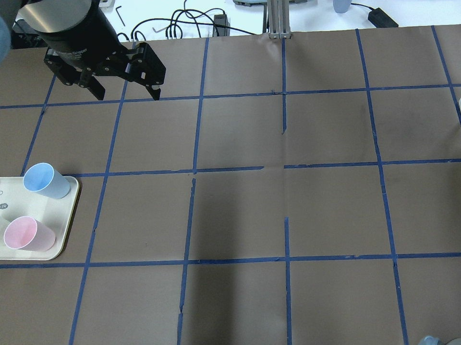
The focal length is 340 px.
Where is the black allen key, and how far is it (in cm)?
(116, 8), 129.2 cm
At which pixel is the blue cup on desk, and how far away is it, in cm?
(340, 6), 118.3 cm
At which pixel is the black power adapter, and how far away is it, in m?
(376, 16), 1.162 m
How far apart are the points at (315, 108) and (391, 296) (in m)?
0.523
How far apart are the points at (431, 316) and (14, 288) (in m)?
0.960
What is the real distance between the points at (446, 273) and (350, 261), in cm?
21.3
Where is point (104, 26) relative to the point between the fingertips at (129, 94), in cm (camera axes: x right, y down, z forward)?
3.0, -5.1, -13.5
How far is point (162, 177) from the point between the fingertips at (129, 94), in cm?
39.2
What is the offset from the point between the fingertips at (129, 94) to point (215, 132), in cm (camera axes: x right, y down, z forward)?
6.4, 1.5, 40.1
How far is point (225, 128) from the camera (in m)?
0.945
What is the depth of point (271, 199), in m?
0.851
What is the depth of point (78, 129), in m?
0.980
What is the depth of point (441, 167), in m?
0.857
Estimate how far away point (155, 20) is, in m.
1.241
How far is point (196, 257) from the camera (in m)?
0.799
